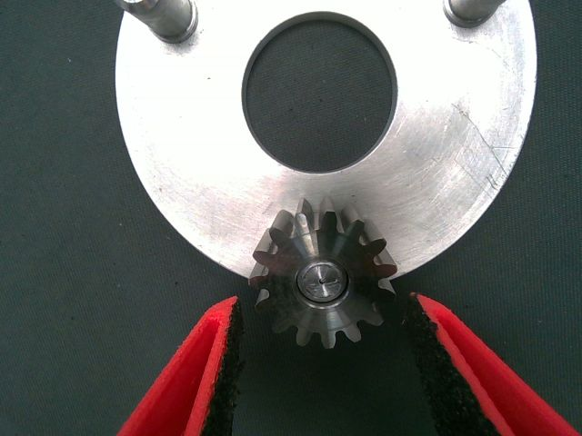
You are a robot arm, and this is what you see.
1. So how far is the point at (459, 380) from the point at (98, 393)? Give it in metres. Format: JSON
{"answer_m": 0.148}
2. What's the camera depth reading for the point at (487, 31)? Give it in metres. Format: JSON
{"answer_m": 0.108}
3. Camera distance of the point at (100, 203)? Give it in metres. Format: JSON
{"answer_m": 0.132}
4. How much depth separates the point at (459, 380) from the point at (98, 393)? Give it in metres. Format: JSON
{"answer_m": 0.082}
